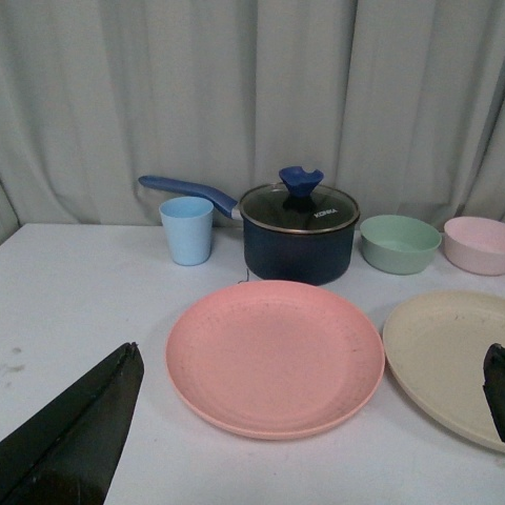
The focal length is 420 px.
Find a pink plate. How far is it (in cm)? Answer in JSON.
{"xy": [275, 356], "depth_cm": 46.0}
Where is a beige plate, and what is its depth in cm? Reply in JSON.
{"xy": [456, 358], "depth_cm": 45.5}
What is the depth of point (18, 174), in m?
0.65
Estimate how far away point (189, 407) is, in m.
0.40
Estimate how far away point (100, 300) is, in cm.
55.0
